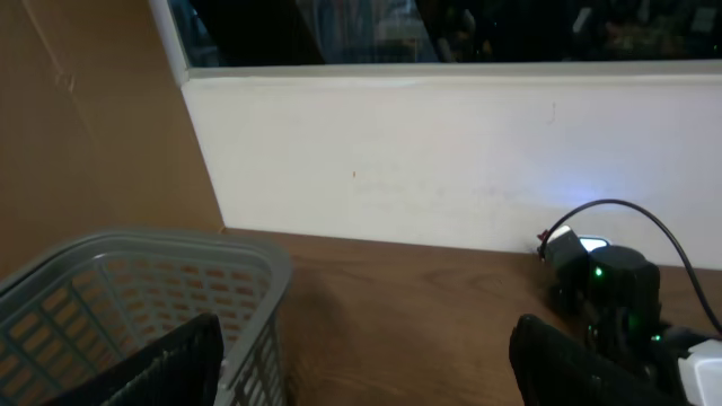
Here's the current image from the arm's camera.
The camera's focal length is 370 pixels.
**Question:** Which is further off, the surface at (300, 202) or the surface at (623, 217)?
**Answer:** the surface at (300, 202)

**Question:** Which is further off, the surface at (222, 229) or the surface at (342, 168)?
**Answer:** the surface at (222, 229)

**Question:** 27cm: is the surface at (545, 80) farther than that from the camera?
**Answer:** yes

**Question:** How far is the surface at (605, 74) from me, looking through this camera?
**Answer:** about 58cm

